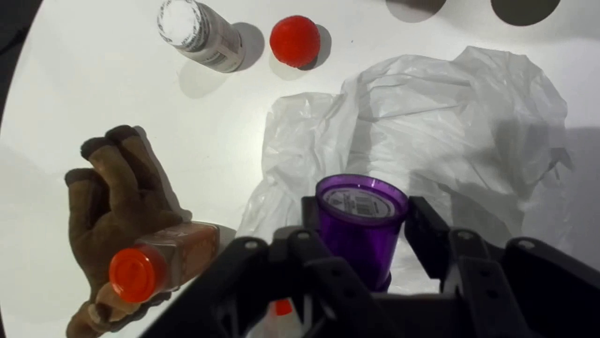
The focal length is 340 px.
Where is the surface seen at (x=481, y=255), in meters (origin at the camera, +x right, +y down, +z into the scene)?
(0.058, 0.027, 0.112)

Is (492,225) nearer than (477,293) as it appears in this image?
No

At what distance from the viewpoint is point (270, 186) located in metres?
0.278

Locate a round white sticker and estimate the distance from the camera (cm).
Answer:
(360, 203), 17.2 cm

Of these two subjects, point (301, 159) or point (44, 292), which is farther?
point (44, 292)

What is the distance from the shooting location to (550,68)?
0.284 metres

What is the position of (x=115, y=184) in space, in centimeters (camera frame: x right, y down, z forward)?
(-18.1, 1.3, 33.3)

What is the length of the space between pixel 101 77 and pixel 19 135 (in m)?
0.143

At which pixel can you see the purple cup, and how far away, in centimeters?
(361,244), 16.0 centimeters

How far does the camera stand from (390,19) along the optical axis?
0.312 m

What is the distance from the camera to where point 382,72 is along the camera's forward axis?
28.2 centimetres

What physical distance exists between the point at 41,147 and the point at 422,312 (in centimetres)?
48.9

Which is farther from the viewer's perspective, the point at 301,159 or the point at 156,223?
the point at 156,223

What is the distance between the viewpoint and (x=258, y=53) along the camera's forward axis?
0.345 meters

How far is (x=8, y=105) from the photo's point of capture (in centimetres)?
43.1

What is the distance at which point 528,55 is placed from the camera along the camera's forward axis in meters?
0.287

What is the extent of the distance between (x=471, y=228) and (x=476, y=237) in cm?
19.7

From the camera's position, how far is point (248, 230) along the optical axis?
0.315m

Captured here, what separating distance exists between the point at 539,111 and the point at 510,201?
0.076 metres
